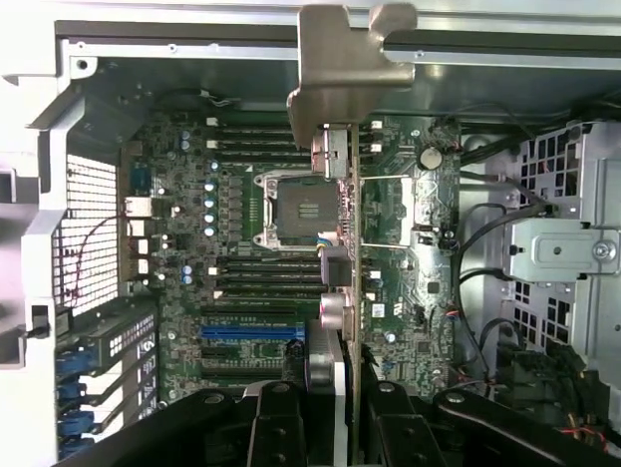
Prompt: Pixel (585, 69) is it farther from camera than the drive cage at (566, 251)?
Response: No.

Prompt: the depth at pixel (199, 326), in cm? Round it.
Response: Roughly 37 cm.

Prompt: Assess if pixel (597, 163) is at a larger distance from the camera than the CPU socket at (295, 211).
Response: No.

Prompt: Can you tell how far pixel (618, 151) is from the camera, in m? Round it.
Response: 0.29 m.

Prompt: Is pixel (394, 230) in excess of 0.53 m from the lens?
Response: No.

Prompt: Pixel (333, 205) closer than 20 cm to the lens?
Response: No.

